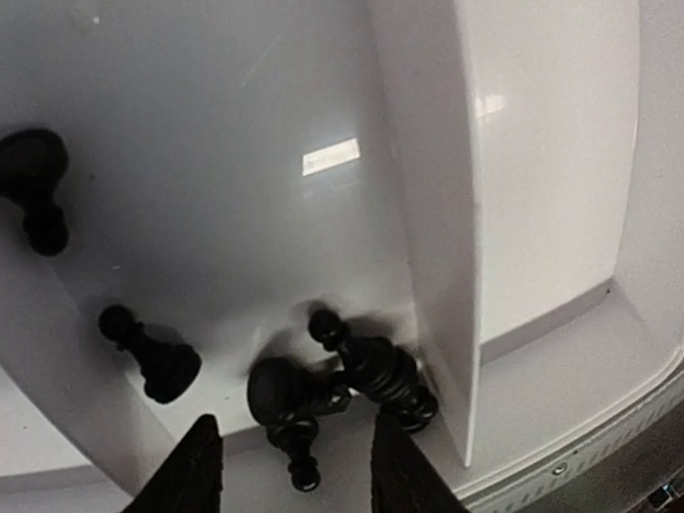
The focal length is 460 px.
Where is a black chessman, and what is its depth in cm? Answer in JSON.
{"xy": [381, 371], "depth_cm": 10.7}
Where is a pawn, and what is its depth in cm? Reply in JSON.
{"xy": [168, 364], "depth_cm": 9.8}
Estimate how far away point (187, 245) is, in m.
0.093
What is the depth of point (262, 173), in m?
0.089
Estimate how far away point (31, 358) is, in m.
0.071
